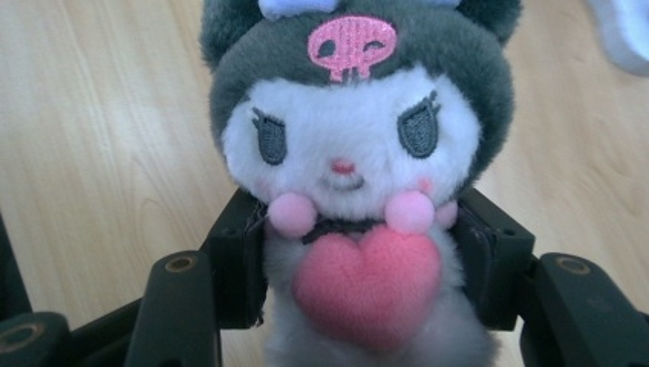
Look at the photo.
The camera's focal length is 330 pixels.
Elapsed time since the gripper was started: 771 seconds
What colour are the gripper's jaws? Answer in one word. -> Black
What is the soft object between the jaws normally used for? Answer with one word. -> Play
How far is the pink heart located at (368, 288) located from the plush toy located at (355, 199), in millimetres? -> About 18 millimeters
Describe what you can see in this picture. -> A plush character with a dark hood and a white face is held between two black gripper jaws above a light wood-grain surface.
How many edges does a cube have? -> A cube has 12 edges.
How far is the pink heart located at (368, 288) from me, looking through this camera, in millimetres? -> About 65 millimeters
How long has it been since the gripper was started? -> It has been 771 seconds since the gripper was started.
